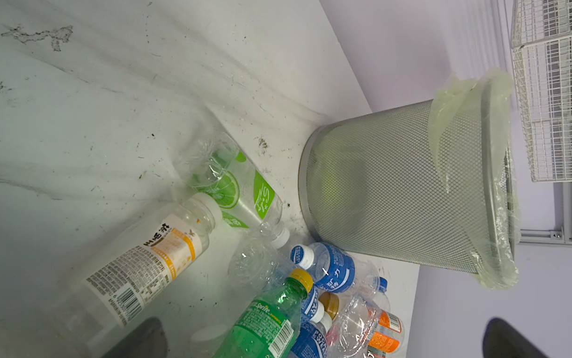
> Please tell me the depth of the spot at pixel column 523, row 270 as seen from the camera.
82.6 centimeters or so.
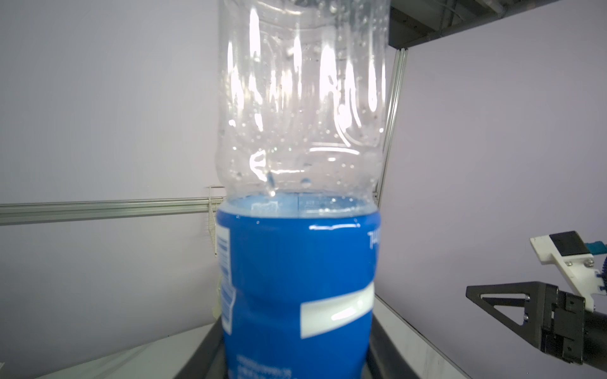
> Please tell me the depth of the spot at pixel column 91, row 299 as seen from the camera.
54.8 centimeters or so.
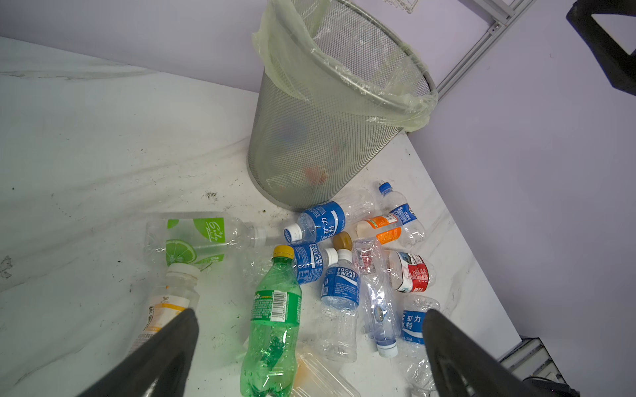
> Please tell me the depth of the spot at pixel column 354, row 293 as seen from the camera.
36.3 centimeters or so.
